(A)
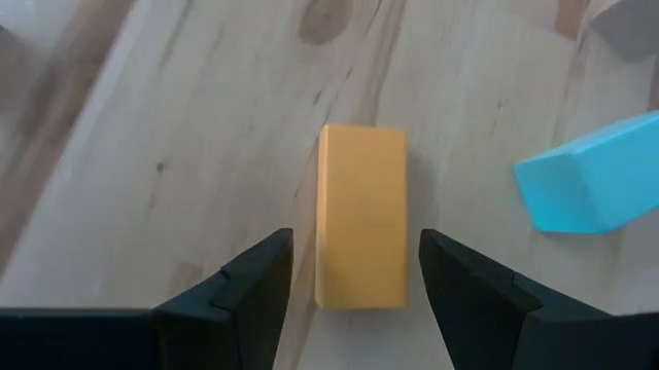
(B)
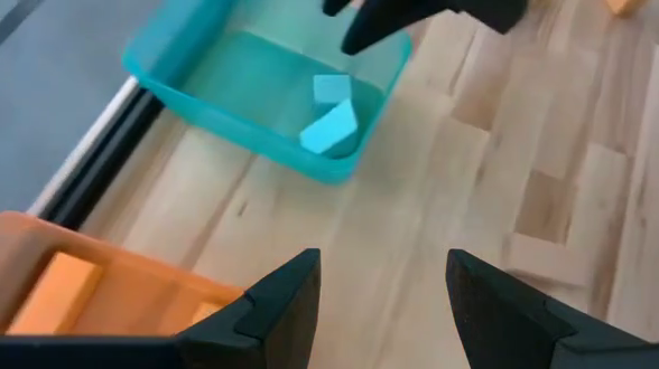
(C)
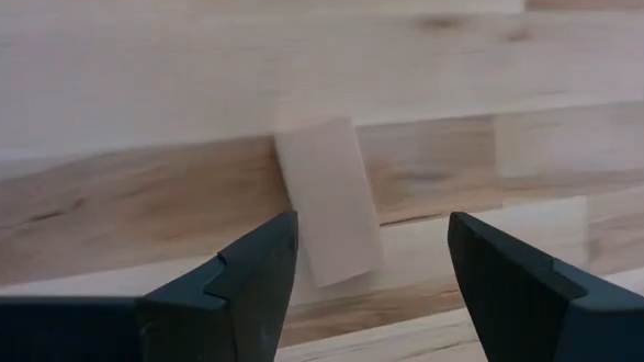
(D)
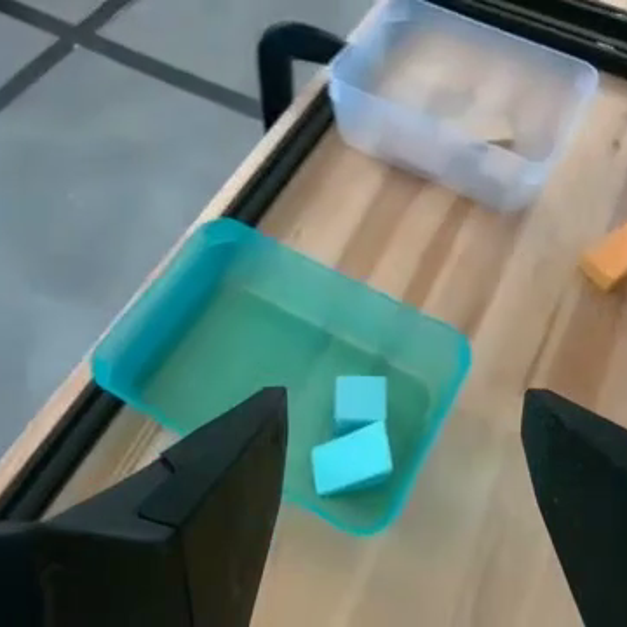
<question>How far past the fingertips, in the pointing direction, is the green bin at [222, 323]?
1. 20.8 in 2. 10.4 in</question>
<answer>2</answer>
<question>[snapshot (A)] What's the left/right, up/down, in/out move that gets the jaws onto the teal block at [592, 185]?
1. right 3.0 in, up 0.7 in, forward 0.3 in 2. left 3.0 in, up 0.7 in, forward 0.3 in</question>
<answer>1</answer>
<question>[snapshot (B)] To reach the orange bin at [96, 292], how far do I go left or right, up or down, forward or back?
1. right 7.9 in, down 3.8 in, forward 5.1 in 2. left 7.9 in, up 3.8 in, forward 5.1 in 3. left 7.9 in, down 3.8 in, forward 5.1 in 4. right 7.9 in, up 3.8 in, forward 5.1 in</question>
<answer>3</answer>
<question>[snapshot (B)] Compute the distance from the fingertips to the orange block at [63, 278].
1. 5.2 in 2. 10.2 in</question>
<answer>2</answer>
